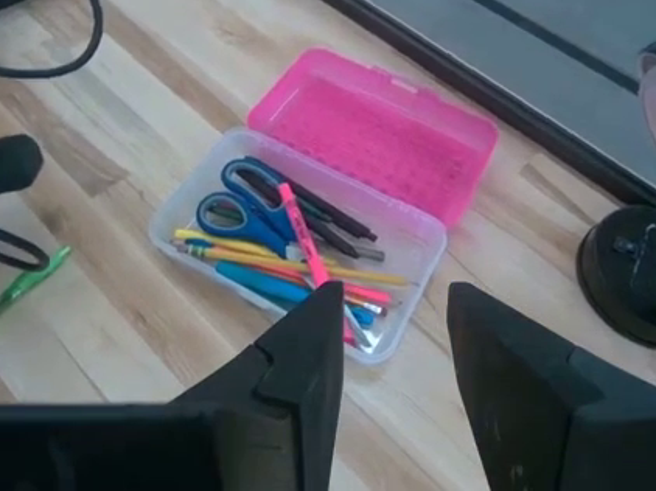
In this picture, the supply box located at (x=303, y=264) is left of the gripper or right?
left

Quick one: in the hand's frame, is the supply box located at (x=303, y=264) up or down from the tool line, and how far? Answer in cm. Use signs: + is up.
-12.4

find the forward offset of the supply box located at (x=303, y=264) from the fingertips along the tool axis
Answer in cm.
26.9

